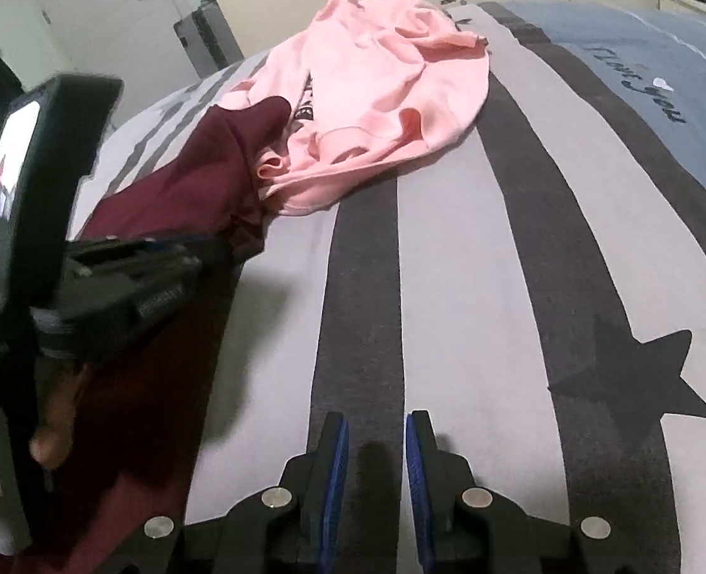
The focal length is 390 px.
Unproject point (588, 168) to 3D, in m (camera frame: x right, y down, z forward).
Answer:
(0.137, -0.073, 0.191)

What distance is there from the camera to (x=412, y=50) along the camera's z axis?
0.355 m

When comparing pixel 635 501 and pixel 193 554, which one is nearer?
pixel 193 554

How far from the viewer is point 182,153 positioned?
25.8 cm

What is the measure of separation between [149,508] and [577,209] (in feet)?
0.853

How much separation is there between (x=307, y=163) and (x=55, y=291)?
20.9 cm

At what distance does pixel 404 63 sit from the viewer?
356mm

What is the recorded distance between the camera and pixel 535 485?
0.105m

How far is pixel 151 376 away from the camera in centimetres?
18.5

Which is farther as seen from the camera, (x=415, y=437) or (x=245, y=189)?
(x=245, y=189)

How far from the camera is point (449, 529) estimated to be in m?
0.066

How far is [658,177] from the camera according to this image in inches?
6.69

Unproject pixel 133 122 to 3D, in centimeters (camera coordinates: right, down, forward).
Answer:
(-49.7, -38.1, 72.2)

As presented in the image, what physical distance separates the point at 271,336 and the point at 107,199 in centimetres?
37.2

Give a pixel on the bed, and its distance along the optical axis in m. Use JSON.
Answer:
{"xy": [501, 277], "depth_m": 0.164}

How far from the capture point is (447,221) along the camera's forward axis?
197 millimetres

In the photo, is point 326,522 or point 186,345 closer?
point 326,522

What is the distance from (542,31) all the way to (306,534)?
54.9 cm
